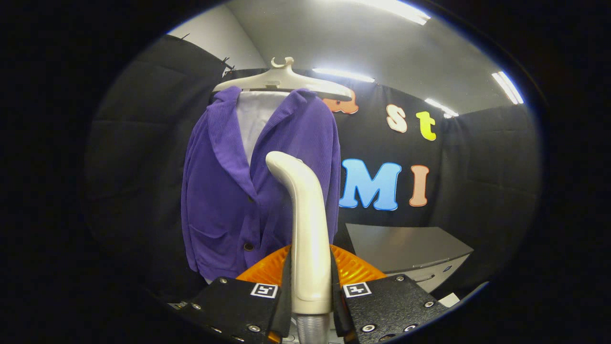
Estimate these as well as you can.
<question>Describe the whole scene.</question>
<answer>A purple jacket hangs from a pale hanger in front of black curtains decorated with colourful letters. In the foreground, a black gripper holds a curved, cream-coloured handle. A grey cabinet stands on the right, and bright lights shine from the ceiling.</answer>
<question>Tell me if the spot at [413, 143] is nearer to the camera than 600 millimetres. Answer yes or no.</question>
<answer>No</answer>
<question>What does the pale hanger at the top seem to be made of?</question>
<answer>It seems to be made of plastic.</answer>
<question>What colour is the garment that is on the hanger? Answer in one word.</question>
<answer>Purple</answer>
